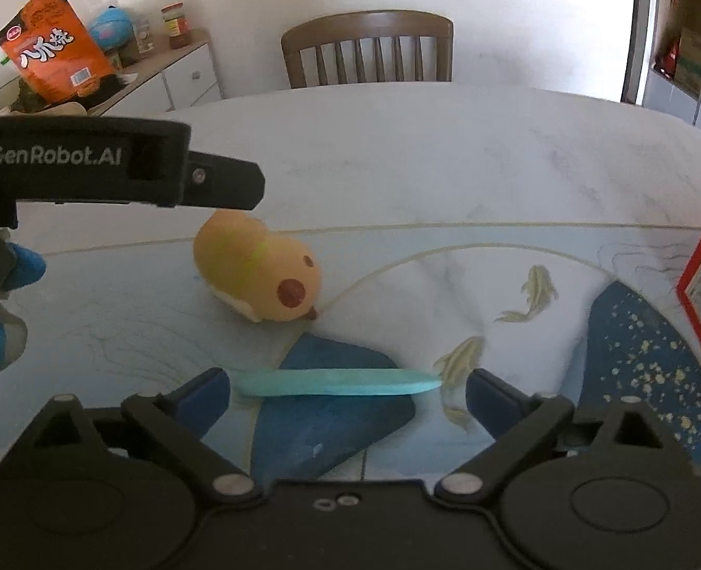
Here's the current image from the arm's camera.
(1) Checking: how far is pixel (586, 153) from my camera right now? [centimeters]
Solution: The depth is 30.7 centimeters.
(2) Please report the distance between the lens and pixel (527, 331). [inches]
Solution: Pixel (527, 331) sits about 7.4 inches away.
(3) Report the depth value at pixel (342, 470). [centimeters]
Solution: The camera is 15.0 centimeters from pixel (342, 470).
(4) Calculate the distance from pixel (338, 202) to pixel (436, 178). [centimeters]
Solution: My estimate is 8.0 centimeters.
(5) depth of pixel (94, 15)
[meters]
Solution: Pixel (94, 15) sits about 0.769 meters away.
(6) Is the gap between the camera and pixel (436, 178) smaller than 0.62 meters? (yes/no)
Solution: Yes
